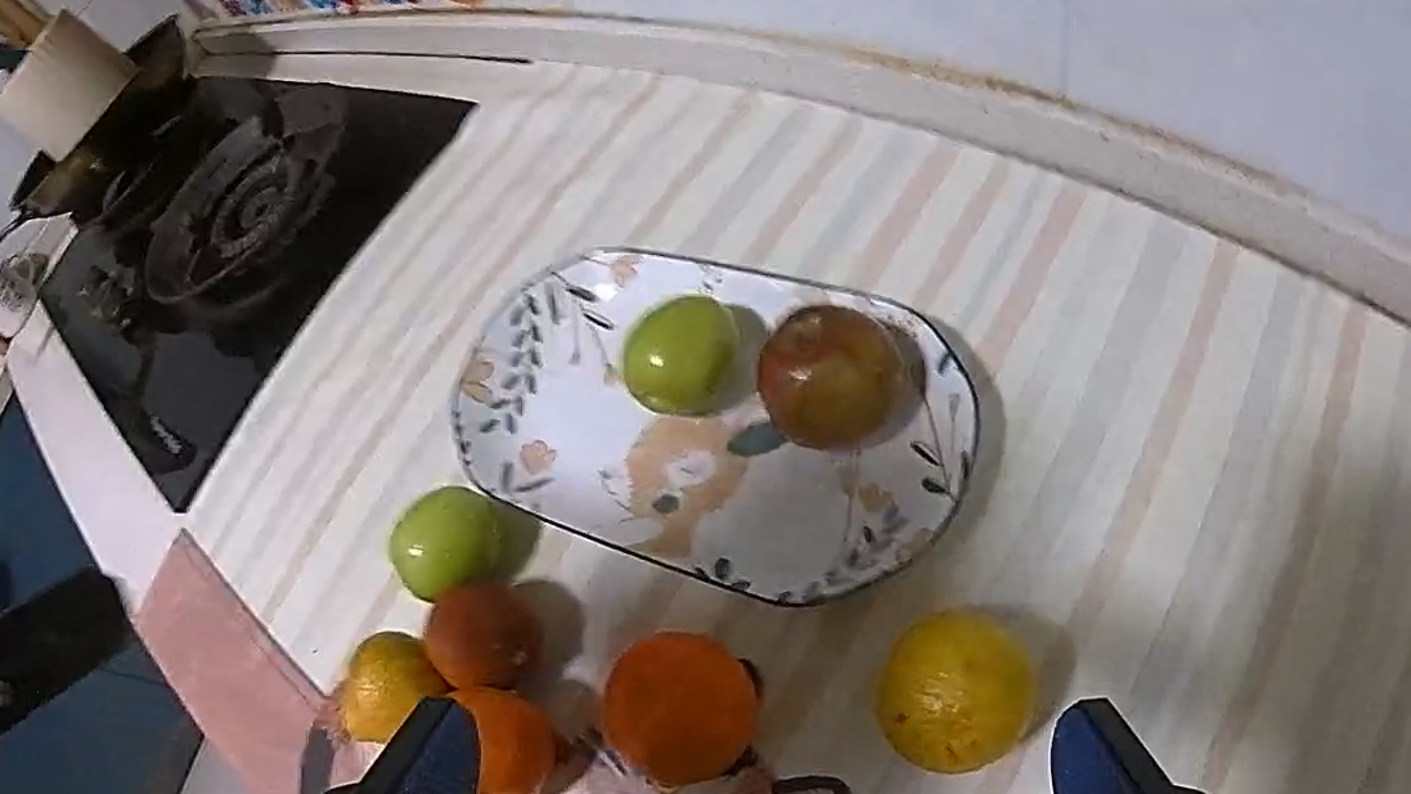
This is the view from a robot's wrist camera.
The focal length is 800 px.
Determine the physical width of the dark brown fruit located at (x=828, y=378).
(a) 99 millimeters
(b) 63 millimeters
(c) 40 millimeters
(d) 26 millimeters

(b)

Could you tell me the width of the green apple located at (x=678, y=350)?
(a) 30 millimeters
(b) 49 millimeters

(b)

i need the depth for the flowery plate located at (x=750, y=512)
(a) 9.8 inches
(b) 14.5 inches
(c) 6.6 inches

(b)

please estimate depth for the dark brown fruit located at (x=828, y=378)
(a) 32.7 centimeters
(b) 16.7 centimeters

(a)

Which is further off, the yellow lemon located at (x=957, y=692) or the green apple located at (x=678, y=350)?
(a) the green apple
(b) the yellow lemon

(a)

